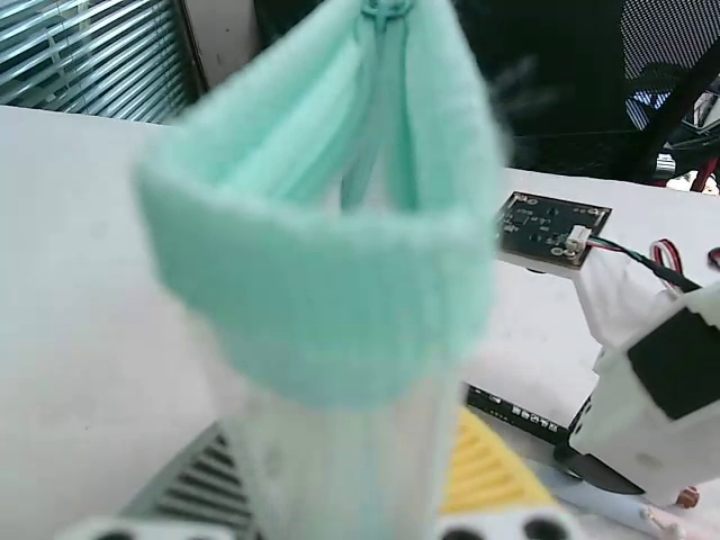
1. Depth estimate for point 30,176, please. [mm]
Approximately 415 millimetres
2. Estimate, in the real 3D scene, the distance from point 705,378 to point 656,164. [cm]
Approximately 63.0 centimetres
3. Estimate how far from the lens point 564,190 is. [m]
Approximately 0.456 metres
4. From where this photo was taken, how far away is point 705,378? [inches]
Approximately 6.6 inches
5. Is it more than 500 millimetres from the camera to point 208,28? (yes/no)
Yes
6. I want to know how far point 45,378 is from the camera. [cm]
Approximately 27.5 centimetres
